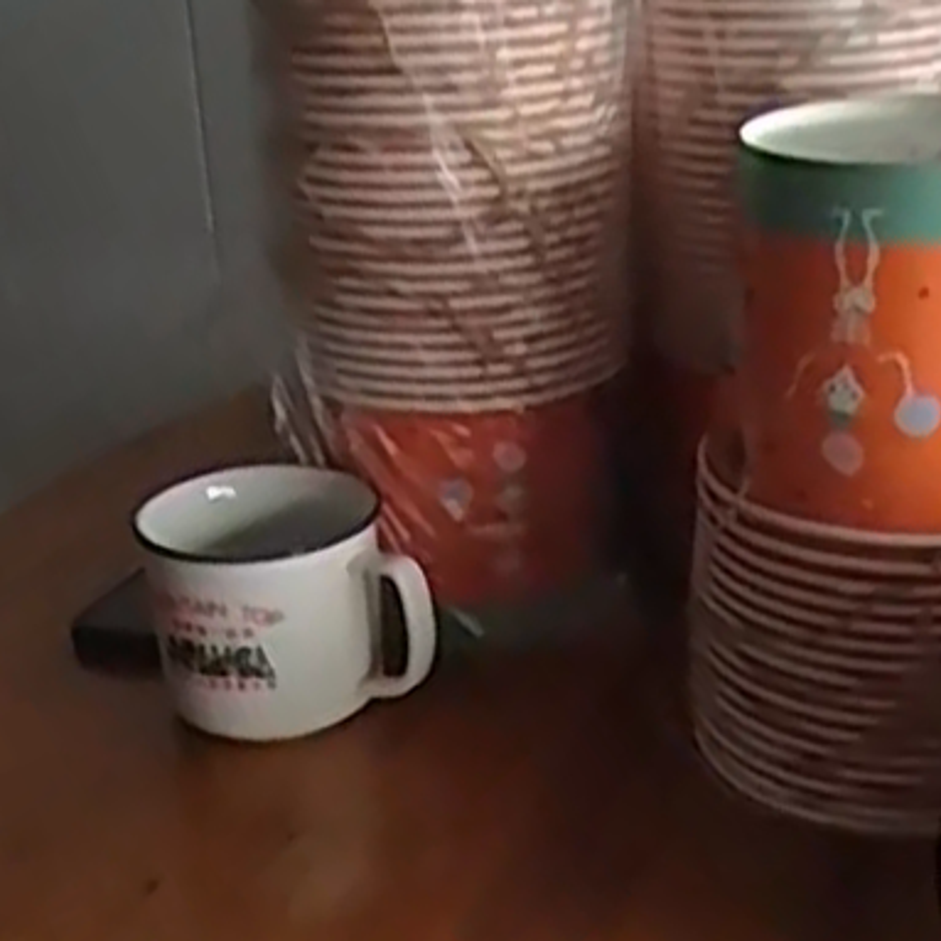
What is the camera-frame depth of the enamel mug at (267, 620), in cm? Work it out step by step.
Opposite edges: (149, 599), (432, 598)
Physical size across the view: about 12.8 cm
Apparent size = sqrt((432 - 149)^2 + (599 - 598)^2) = 283 px
Focal length: about 1620 px
Distance = focal length * physical size / apparent size = 1620 * 12.8 / 283 = 73.3 cm
